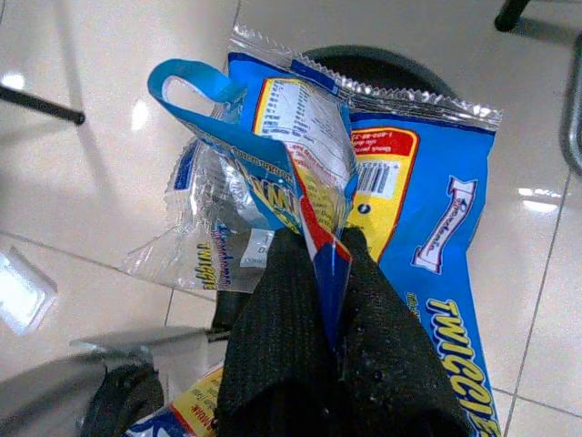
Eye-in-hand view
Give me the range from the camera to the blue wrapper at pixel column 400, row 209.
12.5 centimetres
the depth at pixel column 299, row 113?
11.3 centimetres
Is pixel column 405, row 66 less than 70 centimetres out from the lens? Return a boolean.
True
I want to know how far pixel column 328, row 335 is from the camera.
6.4 centimetres
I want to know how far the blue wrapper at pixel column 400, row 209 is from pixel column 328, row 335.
7.2 centimetres
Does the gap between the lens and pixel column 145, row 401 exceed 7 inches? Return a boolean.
True
